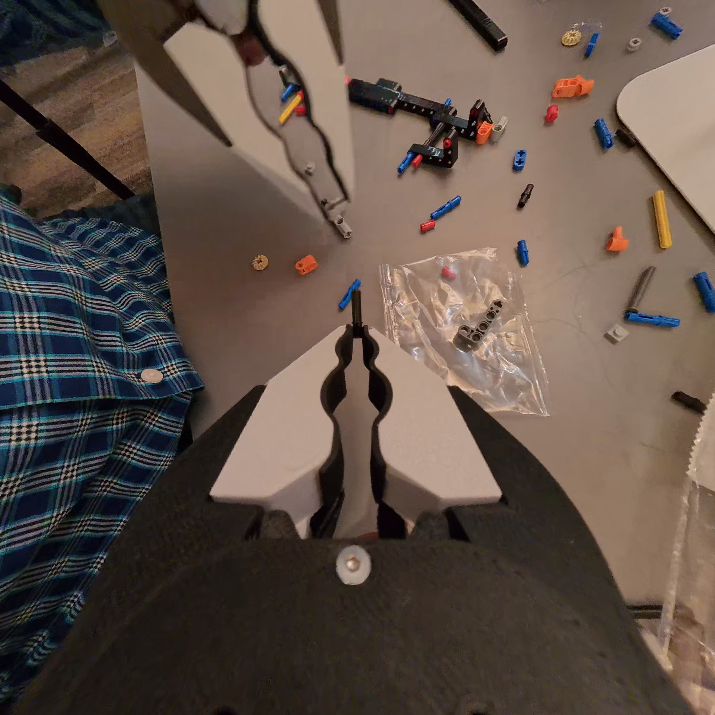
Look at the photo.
> Report the depth value at the grey counter near (387, 216). Roughly is fine.
9 in.
> depth of the black pin near (355, 307)
Roughly is fine.
6 in.
> What's the depth to pixel (22, 526)? Roughly is fine.
5 in.
> I want to know how far the grey counter near (387, 216) is from the black pin near (355, 307). Roughly is fine.
5 in.
> What's the depth of pixel (643, 308) in this frame? Roughly is fine.
7 in.
> Tell me the distance between pixel (372, 66) and pixel (72, 394). Roughly is fine.
13 in.
